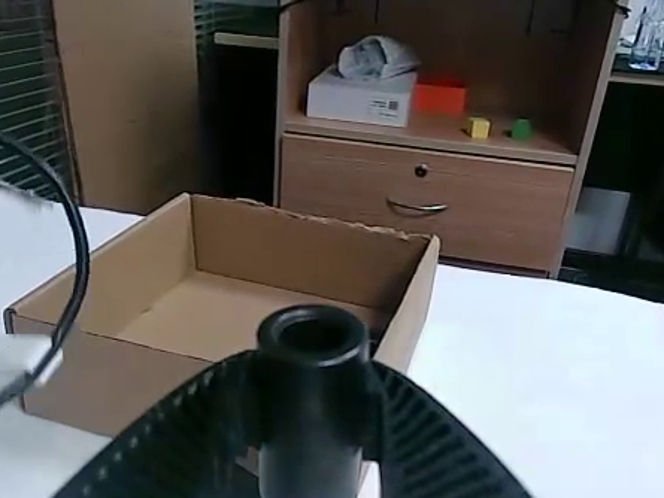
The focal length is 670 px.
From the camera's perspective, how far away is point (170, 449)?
4.13 inches

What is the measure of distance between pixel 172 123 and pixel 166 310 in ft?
5.043

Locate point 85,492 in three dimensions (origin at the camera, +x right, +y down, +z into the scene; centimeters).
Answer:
(-3.4, 3.3, 9.1)

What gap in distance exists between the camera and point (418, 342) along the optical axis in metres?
0.438

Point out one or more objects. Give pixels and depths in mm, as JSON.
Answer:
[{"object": "black sleeve", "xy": [315, 425], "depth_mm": 129}]

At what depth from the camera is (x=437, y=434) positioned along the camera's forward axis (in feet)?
0.361

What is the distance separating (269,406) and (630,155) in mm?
2162

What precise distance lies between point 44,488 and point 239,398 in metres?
0.211

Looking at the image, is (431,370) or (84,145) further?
(84,145)

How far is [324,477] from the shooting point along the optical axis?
13.7cm

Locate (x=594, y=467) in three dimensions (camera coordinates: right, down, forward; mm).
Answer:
(133, 110, 337)

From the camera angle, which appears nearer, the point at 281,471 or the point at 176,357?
the point at 281,471

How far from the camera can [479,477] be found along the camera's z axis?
98 mm

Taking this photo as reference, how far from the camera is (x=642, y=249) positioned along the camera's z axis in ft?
7.076

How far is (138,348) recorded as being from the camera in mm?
298

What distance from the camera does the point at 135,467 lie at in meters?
0.099

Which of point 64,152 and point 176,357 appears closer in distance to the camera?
point 176,357

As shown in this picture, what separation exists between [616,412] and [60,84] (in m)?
1.355
